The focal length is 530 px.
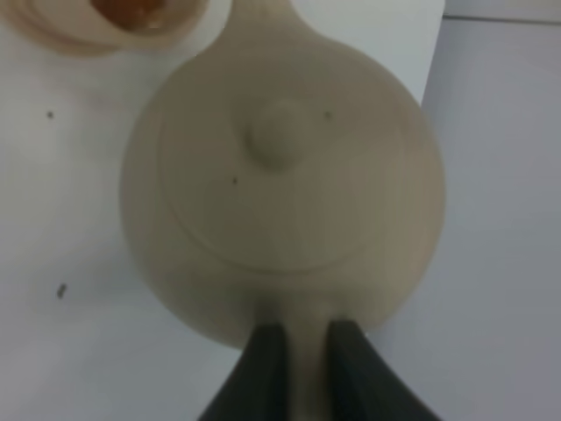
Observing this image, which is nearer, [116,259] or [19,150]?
[19,150]

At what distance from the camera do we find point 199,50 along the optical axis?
0.250 metres

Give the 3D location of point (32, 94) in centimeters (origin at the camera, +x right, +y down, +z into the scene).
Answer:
(-9.2, -4.3, 19.9)

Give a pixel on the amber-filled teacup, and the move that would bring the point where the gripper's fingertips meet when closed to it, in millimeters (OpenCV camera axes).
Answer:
(132, 17), offset (-60, -103, 85)

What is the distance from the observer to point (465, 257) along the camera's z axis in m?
0.432

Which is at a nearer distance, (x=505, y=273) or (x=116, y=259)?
(x=116, y=259)

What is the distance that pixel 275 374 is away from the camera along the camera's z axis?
0.092m

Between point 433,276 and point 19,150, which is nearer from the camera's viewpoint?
point 19,150

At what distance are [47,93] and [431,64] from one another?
1.030 ft

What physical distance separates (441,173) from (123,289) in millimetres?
280

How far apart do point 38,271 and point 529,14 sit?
0.363 m

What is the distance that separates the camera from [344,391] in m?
0.093

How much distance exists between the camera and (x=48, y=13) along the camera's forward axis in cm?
17.8

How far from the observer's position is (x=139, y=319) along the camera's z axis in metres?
0.265

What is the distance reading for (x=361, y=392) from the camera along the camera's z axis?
3.37 inches

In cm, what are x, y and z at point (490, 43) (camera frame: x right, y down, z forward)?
(15.5, -12.5, 40.4)

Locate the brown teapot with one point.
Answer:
[280, 202]

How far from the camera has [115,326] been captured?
25.5 cm

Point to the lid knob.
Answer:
(280, 145)

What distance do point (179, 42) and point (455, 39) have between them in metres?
0.261

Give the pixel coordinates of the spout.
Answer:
(255, 17)
